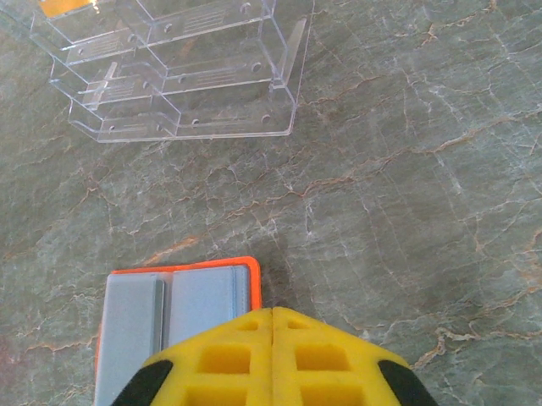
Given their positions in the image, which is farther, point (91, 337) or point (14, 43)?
point (14, 43)

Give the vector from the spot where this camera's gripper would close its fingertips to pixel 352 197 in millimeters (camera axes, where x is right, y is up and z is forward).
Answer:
(43, 37, 89)

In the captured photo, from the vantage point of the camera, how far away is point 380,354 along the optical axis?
0.066 meters

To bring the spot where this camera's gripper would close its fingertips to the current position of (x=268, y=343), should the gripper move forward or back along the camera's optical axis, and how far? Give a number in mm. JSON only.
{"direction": "back", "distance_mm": 23}

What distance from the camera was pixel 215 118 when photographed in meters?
0.242

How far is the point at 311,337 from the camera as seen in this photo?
0.072 meters

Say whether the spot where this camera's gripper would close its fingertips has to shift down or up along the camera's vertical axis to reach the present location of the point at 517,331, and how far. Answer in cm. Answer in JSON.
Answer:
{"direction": "down", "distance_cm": 1.9}

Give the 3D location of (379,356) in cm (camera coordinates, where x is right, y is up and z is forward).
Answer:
(2.1, -3.1, 6.5)

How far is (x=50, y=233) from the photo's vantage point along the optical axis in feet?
0.995

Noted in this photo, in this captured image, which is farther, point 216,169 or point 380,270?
point 216,169

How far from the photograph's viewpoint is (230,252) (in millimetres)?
210

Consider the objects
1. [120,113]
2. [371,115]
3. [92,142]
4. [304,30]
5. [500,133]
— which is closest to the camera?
[500,133]

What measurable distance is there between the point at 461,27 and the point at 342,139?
8.6cm

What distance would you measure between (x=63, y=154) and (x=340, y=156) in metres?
0.282

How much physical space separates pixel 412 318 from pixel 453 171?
0.074 meters

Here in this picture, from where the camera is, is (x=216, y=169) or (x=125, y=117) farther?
(x=125, y=117)

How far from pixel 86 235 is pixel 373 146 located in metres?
0.242

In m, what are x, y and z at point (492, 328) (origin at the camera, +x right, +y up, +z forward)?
(0.093, -0.055, 0.141)

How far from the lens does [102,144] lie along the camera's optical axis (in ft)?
0.987

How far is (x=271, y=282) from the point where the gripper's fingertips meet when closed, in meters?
0.100

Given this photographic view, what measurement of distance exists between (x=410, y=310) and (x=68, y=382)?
9.91 inches

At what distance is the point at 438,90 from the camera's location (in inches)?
6.92

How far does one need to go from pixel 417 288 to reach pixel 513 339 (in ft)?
0.134

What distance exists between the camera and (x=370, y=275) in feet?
0.552

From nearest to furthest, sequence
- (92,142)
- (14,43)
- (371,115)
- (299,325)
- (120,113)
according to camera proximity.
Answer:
1. (299,325)
2. (371,115)
3. (120,113)
4. (92,142)
5. (14,43)

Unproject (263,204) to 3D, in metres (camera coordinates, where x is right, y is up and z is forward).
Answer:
(-0.007, -0.003, 0.207)

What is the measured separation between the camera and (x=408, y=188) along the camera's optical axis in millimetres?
170
